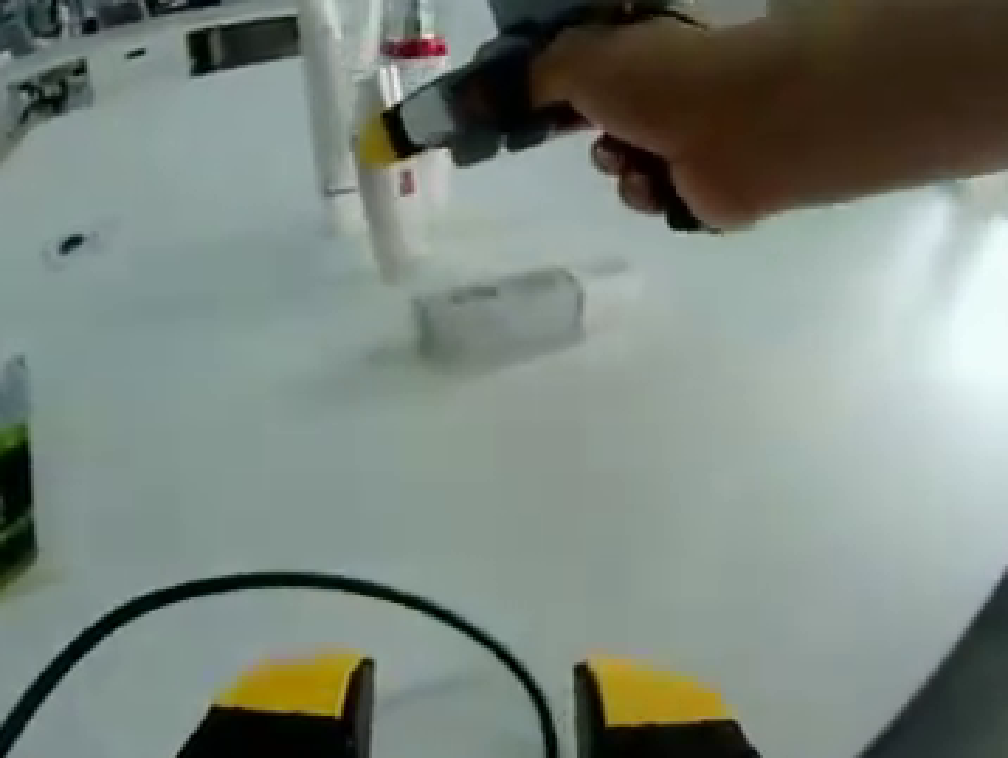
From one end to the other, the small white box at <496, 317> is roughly 85 mm.
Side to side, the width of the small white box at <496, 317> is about 40 mm.
